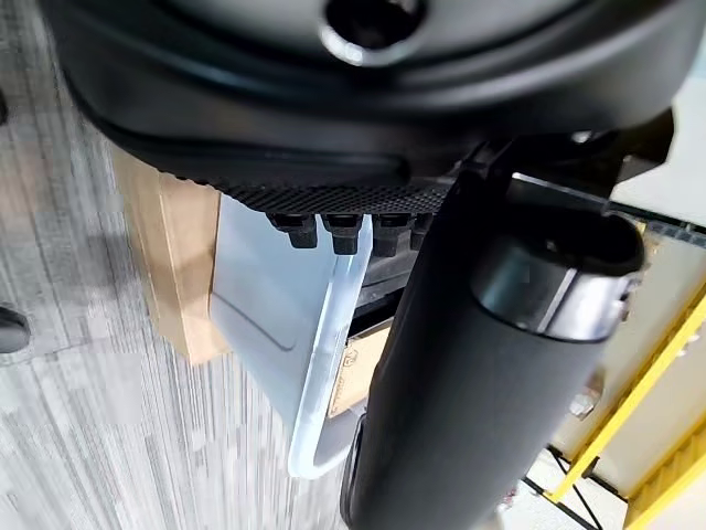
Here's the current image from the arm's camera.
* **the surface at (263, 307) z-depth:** 0.398 m.
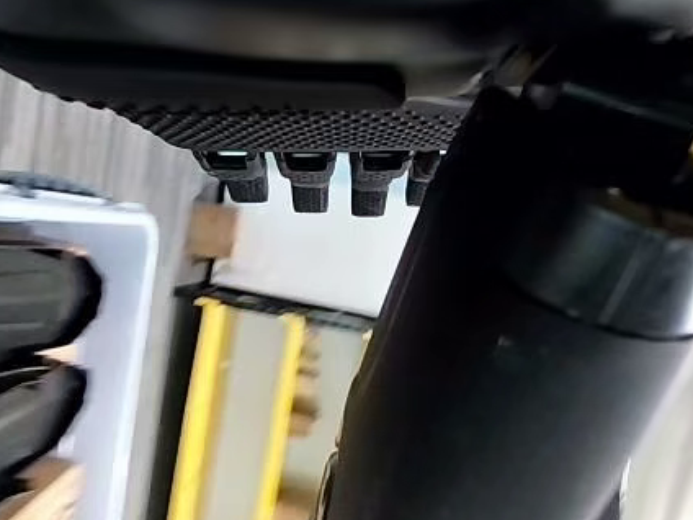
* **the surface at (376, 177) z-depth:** 0.146 m.
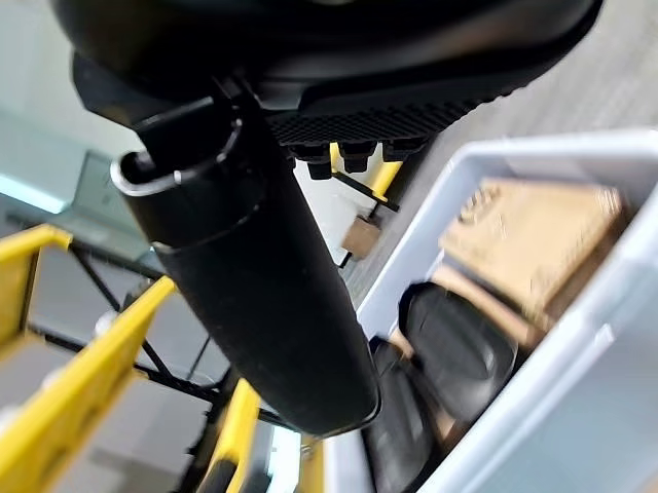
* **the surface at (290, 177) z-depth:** 0.057 m.
